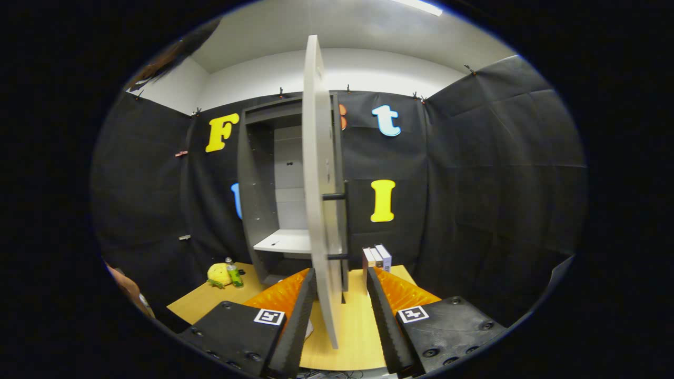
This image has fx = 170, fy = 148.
pixel (247,297) depth: 22.6 inches
nearer item, pixel (394,108) vs pixel (208,182): pixel (208,182)
range pixel (279,233) to pixel (294,269): 8.1 inches
distance pixel (427,89) to pixel (394,108): 17.9 inches
pixel (294,269) range from camera: 27.3 inches
pixel (279,233)-pixel (391,140) closer to camera: pixel (279,233)
pixel (391,140) to pixel (208,182) dist: 48.6 inches
